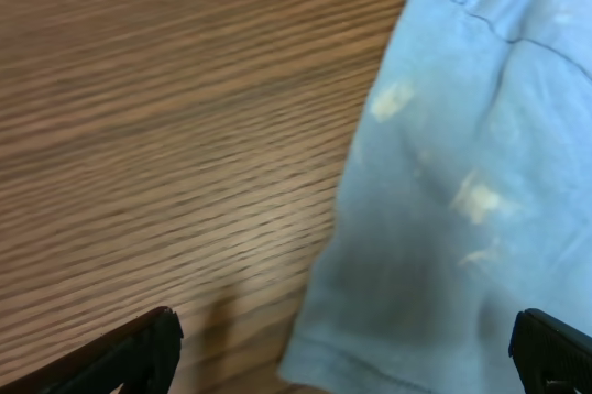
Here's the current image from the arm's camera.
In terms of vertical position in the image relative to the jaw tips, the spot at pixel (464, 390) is further down.
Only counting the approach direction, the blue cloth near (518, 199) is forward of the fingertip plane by 5.5 centimeters.
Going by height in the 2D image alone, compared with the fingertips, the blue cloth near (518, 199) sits higher.
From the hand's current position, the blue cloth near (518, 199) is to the right.
